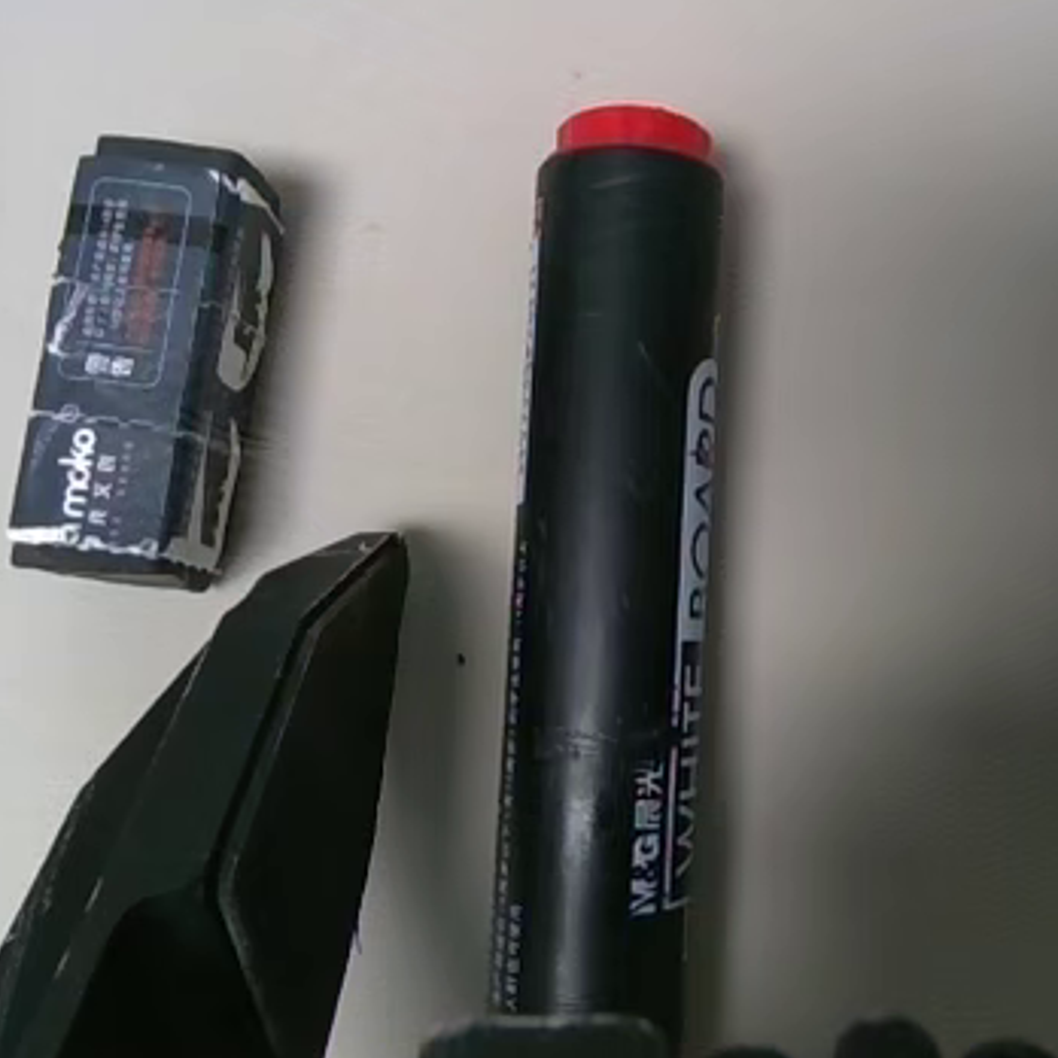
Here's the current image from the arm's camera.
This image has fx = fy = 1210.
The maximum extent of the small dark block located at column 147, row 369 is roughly 4.3 centimeters.
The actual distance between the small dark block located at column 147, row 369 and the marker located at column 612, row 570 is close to 4.9 centimeters.
